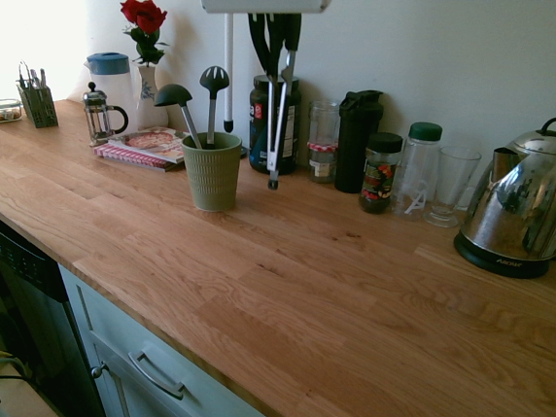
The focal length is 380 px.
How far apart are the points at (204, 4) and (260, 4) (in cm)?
9.5
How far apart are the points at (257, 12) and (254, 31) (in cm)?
3.2
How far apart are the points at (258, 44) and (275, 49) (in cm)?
2.9
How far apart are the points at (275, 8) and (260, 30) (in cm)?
4.6
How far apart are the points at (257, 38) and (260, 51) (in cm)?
1.9
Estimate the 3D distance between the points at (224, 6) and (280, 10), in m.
0.091
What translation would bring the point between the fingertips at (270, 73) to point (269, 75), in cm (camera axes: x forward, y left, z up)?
-0.9, 0.2, -0.7
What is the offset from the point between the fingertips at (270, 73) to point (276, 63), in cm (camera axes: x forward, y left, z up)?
-1.2, -0.9, 1.1
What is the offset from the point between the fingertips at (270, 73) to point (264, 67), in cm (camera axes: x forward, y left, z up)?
-1.5, 1.1, 0.3
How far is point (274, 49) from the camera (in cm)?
60.9
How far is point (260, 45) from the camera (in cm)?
61.4
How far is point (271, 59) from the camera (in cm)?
62.3
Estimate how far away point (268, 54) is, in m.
0.619
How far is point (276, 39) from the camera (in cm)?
60.0
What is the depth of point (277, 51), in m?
0.623
